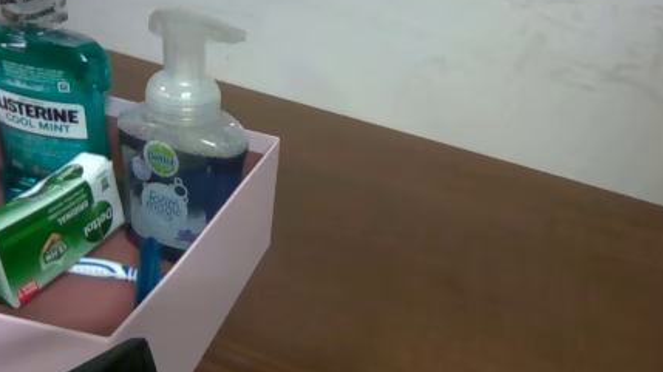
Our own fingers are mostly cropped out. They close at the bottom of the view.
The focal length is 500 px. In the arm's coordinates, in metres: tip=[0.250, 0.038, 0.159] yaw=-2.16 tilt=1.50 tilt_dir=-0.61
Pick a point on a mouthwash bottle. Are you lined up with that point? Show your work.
Mouthwash bottle: at (34, 91)
Going straight down, the gripper lands: below the image
Gap right in the image ≈ -0.215 m
Gap up in the image ≈ 0.228 m
Image right, in the arm's axes = (cos(yaw), sin(yaw)) = (cos(-2.16), sin(-2.16)) = (-0.556, -0.831)
Image up, in the arm's axes = (-sin(yaw), cos(yaw)) = (0.831, -0.556)
Move = gap right · image right + gap up · image up = -0.215 · (-0.556, -0.831) + 0.228 · (0.831, -0.556) = (0.309, 0.052) m
Target = tip + move = (0.250, 0.038) + (0.309, 0.052) = (0.559, 0.090) m
Length of the move = √(0.309² + 0.052²) = 0.313 m
Lined up (within 0.02 m)? 0.313 ≥ 0.02, so no
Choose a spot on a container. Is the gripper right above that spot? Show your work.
Container: at (226, 269)
Going straight down, the gripper lands: below the image
Gap right in the image ≈ -0.075 m
Gap up in the image ≈ 0.164 m
Image right, in the arm's axes = (cos(yaw), sin(yaw)) = (cos(-2.16), sin(-2.16)) = (-0.556, -0.831)
Image up, in the arm's axes = (-sin(yaw), cos(yaw)) = (0.831, -0.556)
Move = gap right · image right + gap up · image up = -0.075 · (-0.556, -0.831) + 0.164 · (0.831, -0.556) = (0.178, -0.029) m
Target = tip + move = (0.250, 0.038) + (0.178, -0.029) = (0.428, 0.009) m
Length of the move = √(0.178² + (-0.029)²) = 0.180 m
Lined up (within 0.02 m)? 0.180 ≥ 0.02, so no
